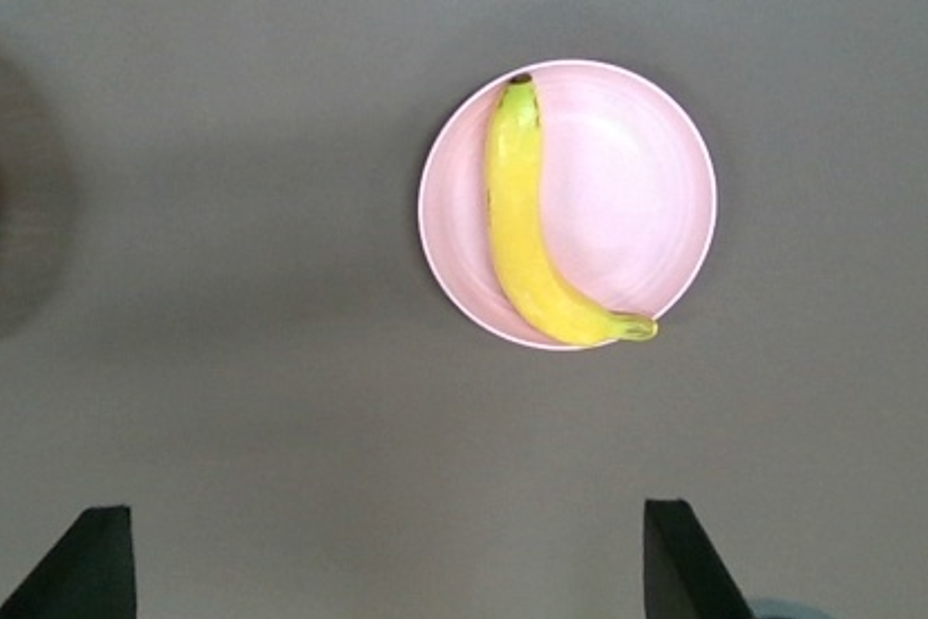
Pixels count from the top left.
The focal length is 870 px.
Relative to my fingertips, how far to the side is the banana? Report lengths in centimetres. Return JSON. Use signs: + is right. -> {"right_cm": 8.2}
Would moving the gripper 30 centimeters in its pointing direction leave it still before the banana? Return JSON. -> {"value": true}
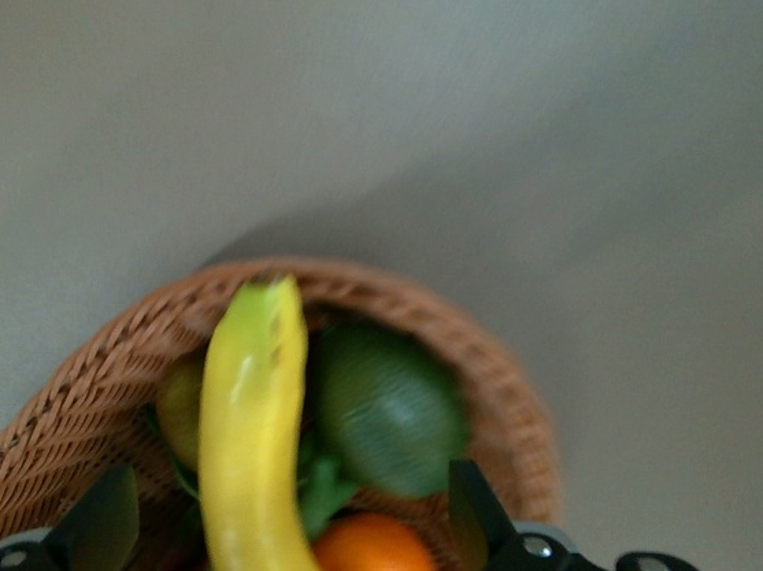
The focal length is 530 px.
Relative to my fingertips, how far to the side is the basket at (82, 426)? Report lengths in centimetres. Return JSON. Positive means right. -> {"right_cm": -10.6}
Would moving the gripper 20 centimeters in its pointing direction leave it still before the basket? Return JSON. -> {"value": false}
